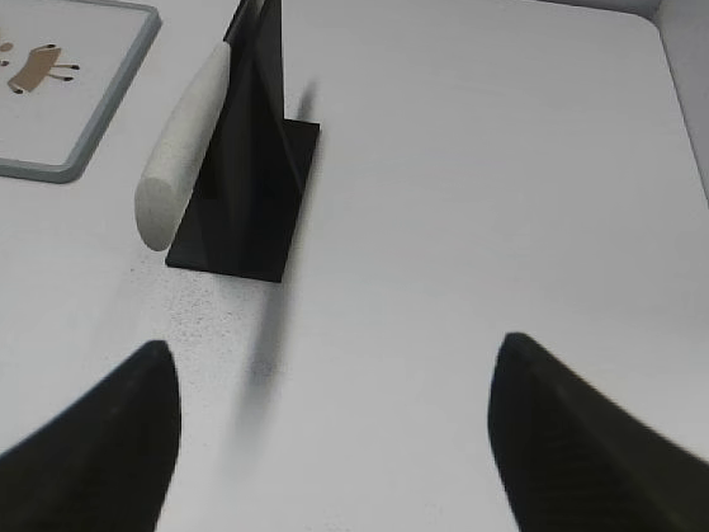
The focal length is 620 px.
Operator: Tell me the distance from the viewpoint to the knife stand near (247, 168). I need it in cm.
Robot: 38.5 cm
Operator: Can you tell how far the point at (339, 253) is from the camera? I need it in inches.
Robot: 16.8 in
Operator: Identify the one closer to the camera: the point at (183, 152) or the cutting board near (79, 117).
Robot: The point at (183, 152)
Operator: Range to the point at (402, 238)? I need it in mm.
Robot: 439 mm
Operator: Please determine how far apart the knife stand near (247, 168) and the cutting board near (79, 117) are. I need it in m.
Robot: 0.181 m
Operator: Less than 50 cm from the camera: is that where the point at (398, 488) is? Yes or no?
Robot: Yes
